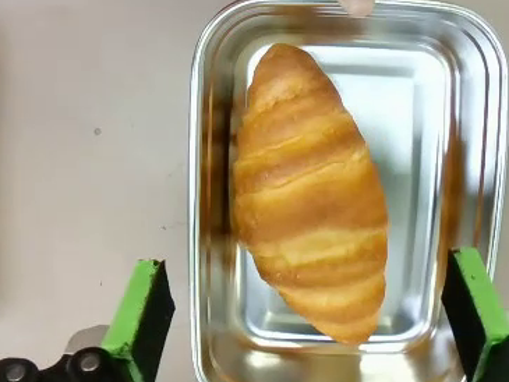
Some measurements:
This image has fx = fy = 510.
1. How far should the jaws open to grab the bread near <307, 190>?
About 6.6 centimetres.
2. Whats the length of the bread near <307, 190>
About 12.1 centimetres.
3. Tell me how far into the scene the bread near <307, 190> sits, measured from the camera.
About 20.5 centimetres.
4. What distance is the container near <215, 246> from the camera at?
About 22.1 centimetres.
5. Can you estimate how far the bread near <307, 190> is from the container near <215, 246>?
About 5.2 centimetres.
